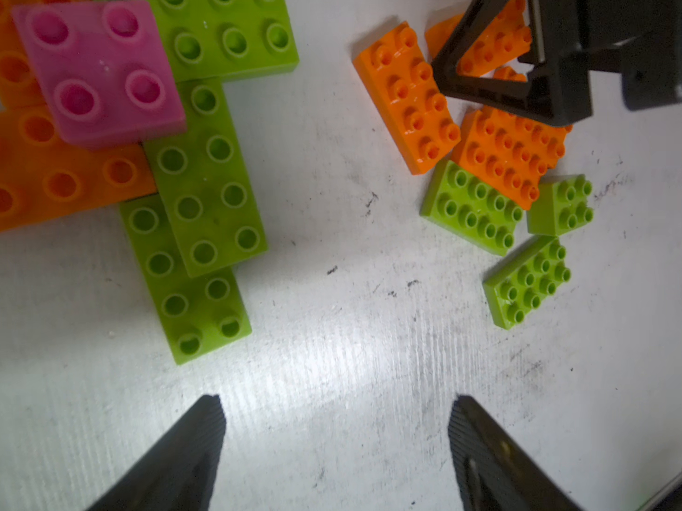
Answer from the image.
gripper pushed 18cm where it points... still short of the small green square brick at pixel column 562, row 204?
no
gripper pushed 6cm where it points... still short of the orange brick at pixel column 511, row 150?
yes
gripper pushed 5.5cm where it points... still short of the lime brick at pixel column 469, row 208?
yes
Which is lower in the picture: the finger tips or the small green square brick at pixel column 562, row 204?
the finger tips
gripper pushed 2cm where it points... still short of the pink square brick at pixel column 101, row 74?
yes
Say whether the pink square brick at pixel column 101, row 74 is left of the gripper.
yes
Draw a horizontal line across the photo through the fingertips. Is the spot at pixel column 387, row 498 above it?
no
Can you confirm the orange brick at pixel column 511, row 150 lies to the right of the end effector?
yes
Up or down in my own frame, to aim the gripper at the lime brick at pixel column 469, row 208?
up
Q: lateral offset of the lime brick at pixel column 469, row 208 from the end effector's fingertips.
7.6cm right
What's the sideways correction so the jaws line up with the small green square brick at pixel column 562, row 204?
14.1cm right
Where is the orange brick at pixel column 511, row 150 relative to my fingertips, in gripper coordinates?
10.5cm right, 4.6cm up, 12.6cm forward
